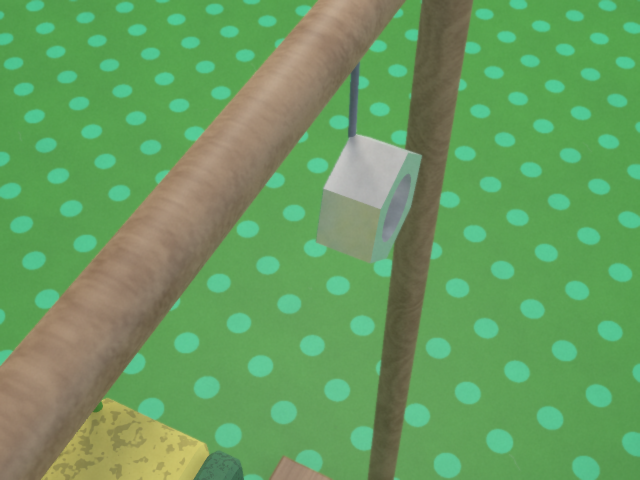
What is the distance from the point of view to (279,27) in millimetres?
979

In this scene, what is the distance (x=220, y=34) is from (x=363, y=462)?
52.2 cm

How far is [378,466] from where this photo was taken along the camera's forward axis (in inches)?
20.78

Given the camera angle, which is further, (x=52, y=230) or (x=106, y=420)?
(x=52, y=230)

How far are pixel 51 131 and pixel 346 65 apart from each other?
729mm

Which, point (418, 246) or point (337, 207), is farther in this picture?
point (418, 246)

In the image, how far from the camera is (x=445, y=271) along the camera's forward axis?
0.764 m

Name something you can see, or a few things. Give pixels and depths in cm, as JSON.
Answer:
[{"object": "nut", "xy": [367, 198], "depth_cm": 23.6}]

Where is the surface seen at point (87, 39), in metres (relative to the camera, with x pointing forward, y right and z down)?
(0.963, -0.252, -0.217)

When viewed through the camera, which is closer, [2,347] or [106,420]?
[106,420]

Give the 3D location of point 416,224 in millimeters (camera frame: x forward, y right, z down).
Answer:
(357, 39, -6)

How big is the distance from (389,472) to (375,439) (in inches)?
1.50

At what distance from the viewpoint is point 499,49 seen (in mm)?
958

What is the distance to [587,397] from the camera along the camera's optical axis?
2.252ft

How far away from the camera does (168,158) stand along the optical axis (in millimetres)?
848

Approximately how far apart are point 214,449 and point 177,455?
0.514 metres

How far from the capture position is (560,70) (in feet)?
3.071

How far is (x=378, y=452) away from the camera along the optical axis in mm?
515
